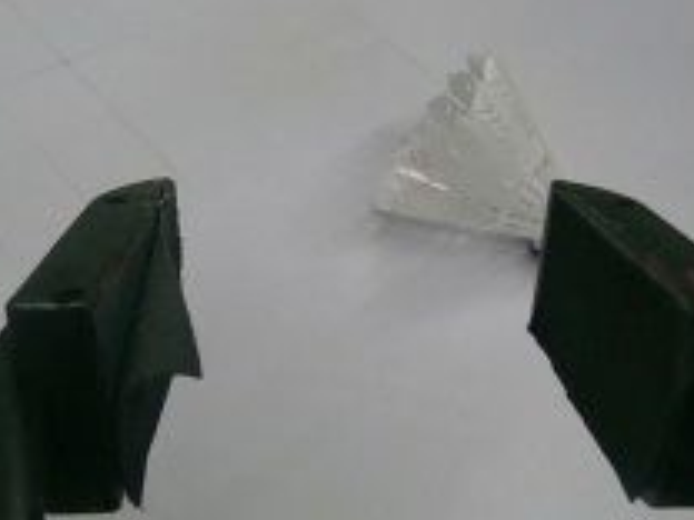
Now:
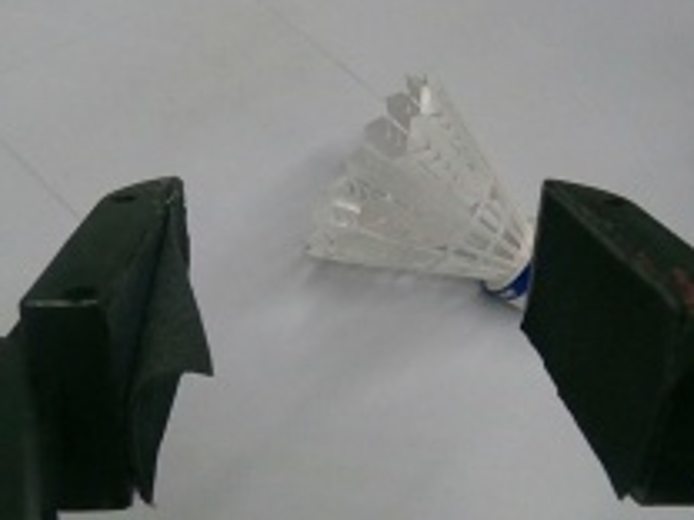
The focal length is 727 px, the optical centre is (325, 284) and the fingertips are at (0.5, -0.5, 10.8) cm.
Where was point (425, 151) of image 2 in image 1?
[487, 113]
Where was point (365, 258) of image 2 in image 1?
[427, 216]
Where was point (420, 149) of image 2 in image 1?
[483, 111]
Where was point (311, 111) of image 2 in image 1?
[378, 91]
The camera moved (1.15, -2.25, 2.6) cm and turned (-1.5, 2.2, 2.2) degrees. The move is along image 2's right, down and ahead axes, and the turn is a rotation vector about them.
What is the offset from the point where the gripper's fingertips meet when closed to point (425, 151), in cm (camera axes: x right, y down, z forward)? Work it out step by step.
Same point in image 1: (487, 113)
Lens distortion: small
With the camera's turn undone = (487, 113) rotated by (1.5, -2.2, -2.2) degrees = (452, 89)
Parallax in y = 89 - 151 = -62 px
Pixels from centre = 89 - 284 = -195 px
Depth = (focal length × move down - pixels from centre × move ahead) / parallax = (727 × (-2.25) - (-195) × 2.6) / (-62) = (-1635.75 - (-507)) / (-62) = -1128.75 / (-62) = 18.2 cm
Right of the camera = (x - centre x) × depth / focal length = (425 - 325) × 18.2 / 727 = 2.5 cm
Down from the camera = (y - centre y) × depth / focal length = (151 - 284) × 18.2 / 727 = -3.3 cm
Offset = (right, down, depth) - fingertips = (2.5, -3.3, 18.2) - (0.5, -0.5, 10.8) = (2.0, -2.8, 7.4) cm
If I closed now, would that point be between the fingertips? no
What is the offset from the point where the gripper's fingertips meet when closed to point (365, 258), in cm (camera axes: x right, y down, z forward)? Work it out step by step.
Same point in image 1: (427, 216)
Lens distortion: small
With the camera's turn undone = (427, 216) rotated by (1.5, -2.2, -2.2) degrees = (396, 194)
Parallax in y = 194 - 258 = -64 px
Pixels from centre = 194 - 284 = -90 px
Depth = (focal length × move down - pixels from centre × move ahead) / parallax = (727 × (-2.25) - (-90) × 2.6) / (-64) = (-1635.75 - (-234)) / (-64) = -1401.75 / (-64) = 21.9 cm
Right of the camera = (x - centre x) × depth / focal length = (365 - 325) × 21.9 / 727 = 1.2 cm
Down from the camera = (y - centre y) × depth / focal length = (258 - 284) × 21.9 / 727 = -0.8 cm
Offset = (right, down, depth) - fingertips = (1.2, -0.8, 21.9) - (0.5, -0.5, 10.8) = (0.7, -0.3, 11.1) cm
If I closed now, would that point be between the fingertips? no
